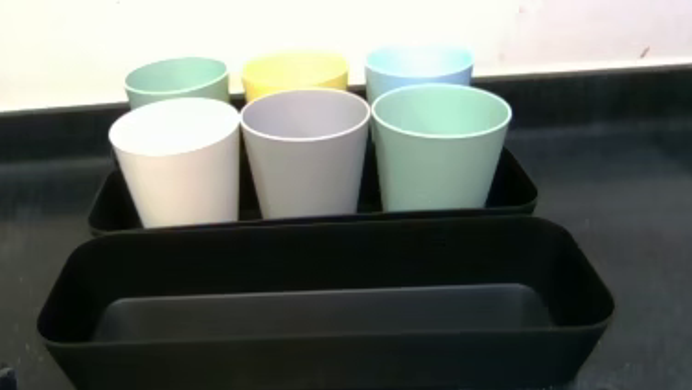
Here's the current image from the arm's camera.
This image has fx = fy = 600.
<question>Out of the pale green cup at (420, 142) and the black tray at (420, 302), which is the smaller object in actual size?
A: the black tray B: the pale green cup</question>
<answer>B</answer>
<question>Is the black tray at (420, 302) to the left or right of the yellow cup at (286, 70) in the image?
A: left B: right</question>
<answer>B</answer>
<question>Seen from the wrist camera, is moving the white cup at (179, 126) toward the yellow cup at (286, 70) a move to the right or to the left?
A: left B: right</question>
<answer>B</answer>
<question>From the camera's view, to reach the pale green cup at (420, 142), which way must the white cup at (179, 126) travel horizontally?
A: right B: left</question>
<answer>A</answer>
<question>Is the white cup at (179, 126) too wide for the robot's fingers, which open to 10cm?
A: No B: Yes</question>
<answer>A</answer>
<question>Which vertical direction in the frame gets the black tray at (420, 302) over to the white cup at (179, 126)?
A: down B: up</question>
<answer>B</answer>
<question>To get to the yellow cup at (286, 70), what vertical direction in the photo does the black tray at (420, 302) need to move in?
A: down B: up</question>
<answer>B</answer>
